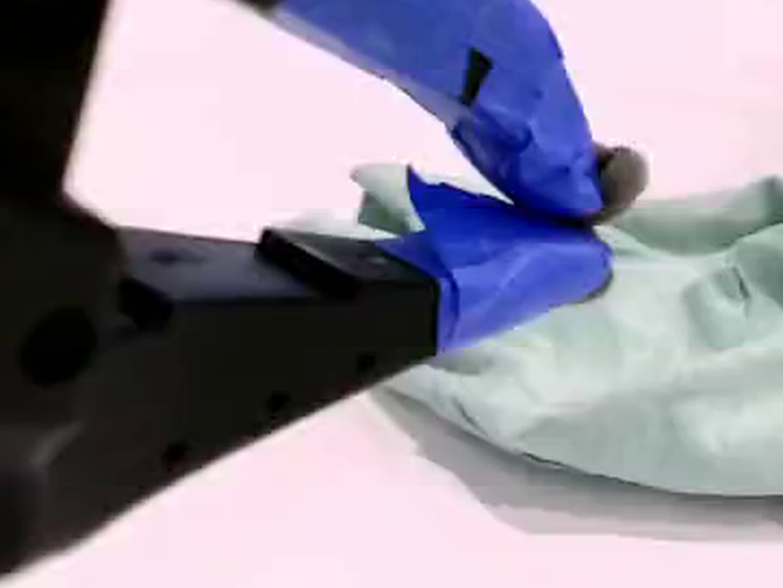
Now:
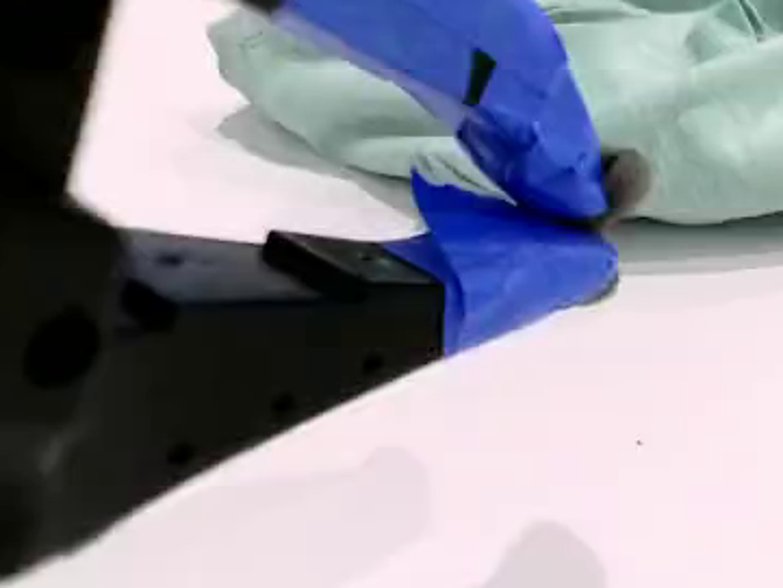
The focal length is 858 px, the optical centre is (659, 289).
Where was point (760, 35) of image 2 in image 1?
[747, 304]
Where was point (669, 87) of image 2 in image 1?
[663, 377]
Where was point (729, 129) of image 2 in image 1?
[711, 421]
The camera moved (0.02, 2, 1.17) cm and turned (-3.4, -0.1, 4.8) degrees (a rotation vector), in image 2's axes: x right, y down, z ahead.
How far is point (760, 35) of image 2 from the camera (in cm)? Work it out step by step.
Match in image 1: (747, 304)
Lens distortion: small
Without the rotation = (747, 304) rotated by (3.4, 0.1, -4.8) degrees = (747, 246)
Shift in y = 246 − 35 = 211 px
Pixels from centre = 246 − 289 = -43 px
Depth = (focal length × move down − pixels from centre × move ahead) / shift = (858 × 2 − (-43) × 1.17) / 211 = (1716 − (-50.31)) / 211 = 1766.31 / 211 = 8.4 cm
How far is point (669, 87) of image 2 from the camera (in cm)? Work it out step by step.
Match in image 1: (663, 377)
Lens distortion: small
Without the rotation = (663, 377) rotated by (3.4, 0.1, -4.8) degrees = (670, 325)
Shift in y = 325 − 87 = 238 px
Pixels from centre = 325 − 289 = 36 px
Depth = (focal length × move down − pixels from centre × move ahead) / shift = (858 × 2 − 36 × 1.17) / 238 = (1716 − 42.12) / 238 = 1673.88 / 238 = 7.0 cm
